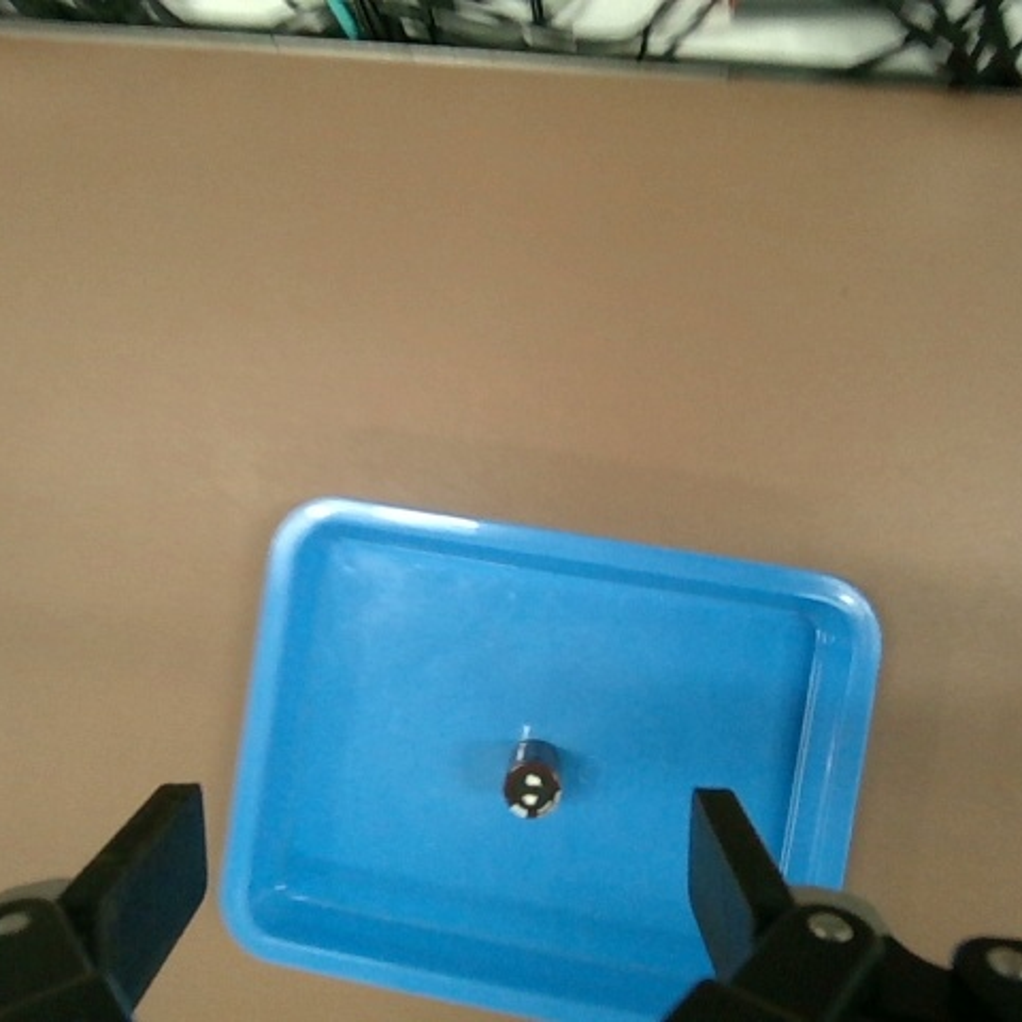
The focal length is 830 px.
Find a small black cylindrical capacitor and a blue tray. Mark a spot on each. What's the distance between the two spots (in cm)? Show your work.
Small black cylindrical capacitor: at (531, 788), depth ≈ 42.5 cm
Blue tray: at (429, 639), depth ≈ 47.7 cm
Difference in the image plane ≈ 9.0 cm
Depth difference = 47.7 - 42.5 = 5.2 cm
Distance = sqrt(difference in the image plane^2 + depth difference^2) = sqrt(9.0^2 + 5.2^2) = 10.4 cm
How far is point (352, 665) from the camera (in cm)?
48.0
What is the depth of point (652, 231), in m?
0.47
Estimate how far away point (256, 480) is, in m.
0.48
